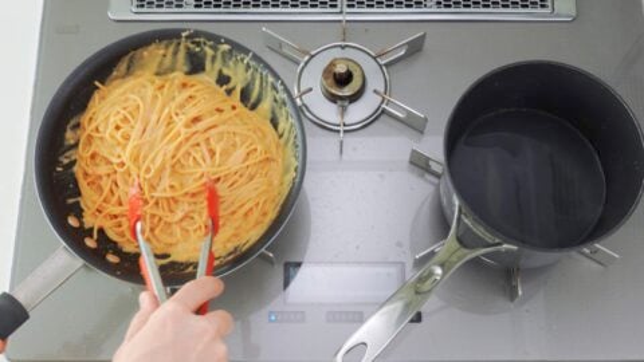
The depth at the red tongs is 994 millimetres.
The actual distance between the spaghetti at pixel (180, 162) and the red tongs at pixel (146, 248) is close to 116 millimetres.
In this image, the depth of the spaghetti is roughly 1074 millimetres.
Looking through the camera, the water in saucepan is about 1082 millimetres away.
The pan rim at pixel (106, 61) lies at roughly 1083 millimetres from the camera.
Along the camera's viewing axis, pixel (59, 220) is 1036 millimetres out.
The depth at pixel (191, 160) is 1078 millimetres.
Along the camera's viewing axis, pixel (144, 204) is 1057 millimetres out.
